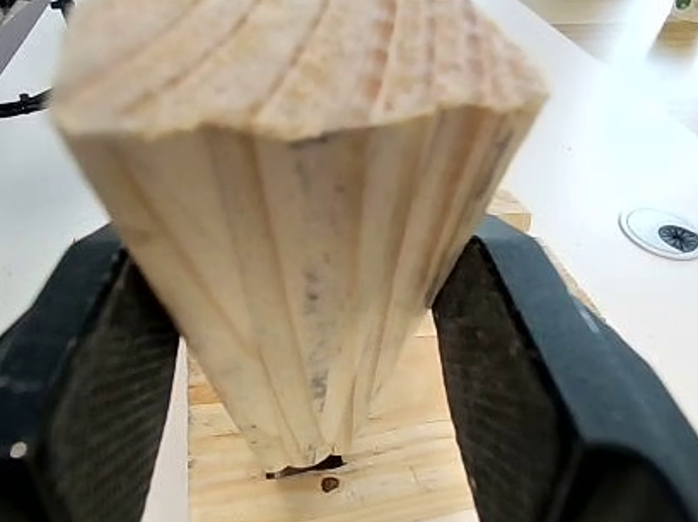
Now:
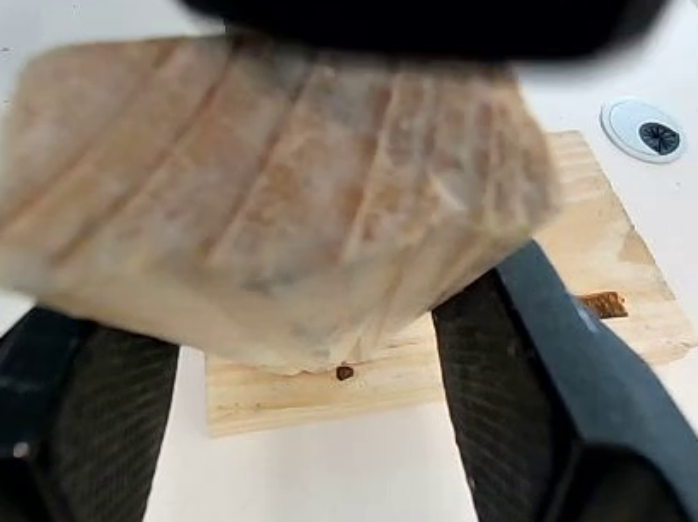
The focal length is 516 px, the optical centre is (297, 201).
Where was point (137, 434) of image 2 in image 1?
on the gripper
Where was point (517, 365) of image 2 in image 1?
on the gripper
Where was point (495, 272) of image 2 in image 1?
on the gripper
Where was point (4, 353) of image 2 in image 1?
on the gripper
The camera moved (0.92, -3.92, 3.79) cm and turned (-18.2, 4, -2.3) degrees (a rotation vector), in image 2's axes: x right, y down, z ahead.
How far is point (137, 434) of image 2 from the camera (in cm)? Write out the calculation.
Match in image 1: it moves with the camera, so can't triangulate
Estimated depth: about 7.4 cm
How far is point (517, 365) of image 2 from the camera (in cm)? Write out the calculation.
Match in image 1: it moves with the camera, so can't triangulate
Estimated depth: about 6.2 cm
